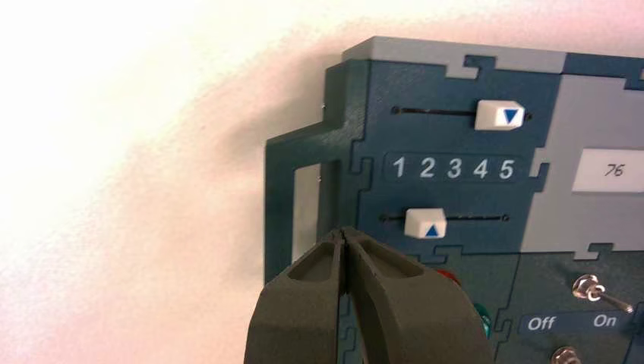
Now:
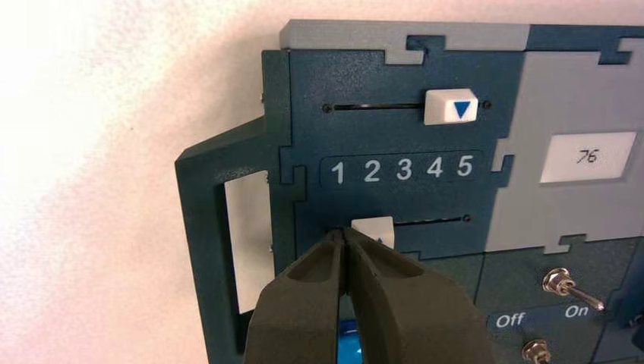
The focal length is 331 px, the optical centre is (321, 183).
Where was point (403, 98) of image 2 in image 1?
[458, 106]
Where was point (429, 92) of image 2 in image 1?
[481, 102]
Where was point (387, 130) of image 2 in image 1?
[443, 133]
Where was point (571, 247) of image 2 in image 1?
[599, 255]
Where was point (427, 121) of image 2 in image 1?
[477, 126]
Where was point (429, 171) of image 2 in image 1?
[475, 171]
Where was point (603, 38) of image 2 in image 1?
[628, 67]
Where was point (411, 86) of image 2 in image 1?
[465, 97]
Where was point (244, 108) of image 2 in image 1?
[302, 115]
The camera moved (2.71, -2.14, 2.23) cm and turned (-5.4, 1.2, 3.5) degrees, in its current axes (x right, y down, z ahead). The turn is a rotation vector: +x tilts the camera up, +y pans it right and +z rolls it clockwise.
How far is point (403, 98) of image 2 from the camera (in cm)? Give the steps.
In image 1: (458, 106)
Lens distortion: small
Corrected for the turn = (458, 106) rotated by (5.4, -1.2, -3.5) degrees = (448, 65)
Shift in x = 448 - 403 = 45 px
Pixels from centre = 448 - 321 = 127 px
Depth = (focal length * move right - pixels from centre * move ahead) / shift = (331 * 2.71 - 127 * 2.23) / 45 = (897.01 - 283.21) / 45 = 613.8 / 45 = 13.6 cm
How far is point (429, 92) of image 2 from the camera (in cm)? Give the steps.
In image 1: (481, 102)
Lens distortion: small
Corrected for the turn = (481, 102) rotated by (5.4, -1.2, -3.5) degrees = (471, 59)
Shift in x = 471 - 429 = 42 px
Pixels from centre = 471 - 321 = 150 px
Depth = (focal length * move right - pixels from centre * move ahead) / shift = (331 * 2.71 - 150 * 2.23) / 42 = (897.01 - 334.5) / 42 = 562.51 / 42 = 13.4 cm
